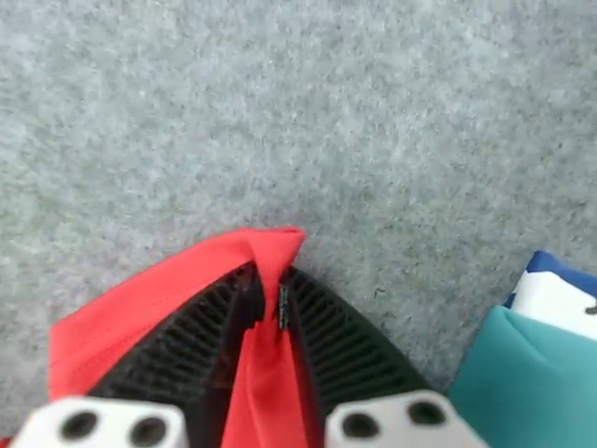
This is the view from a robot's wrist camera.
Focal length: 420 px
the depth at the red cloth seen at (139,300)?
13.9 cm

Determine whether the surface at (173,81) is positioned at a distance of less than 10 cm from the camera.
no

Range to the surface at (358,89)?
14.1 cm

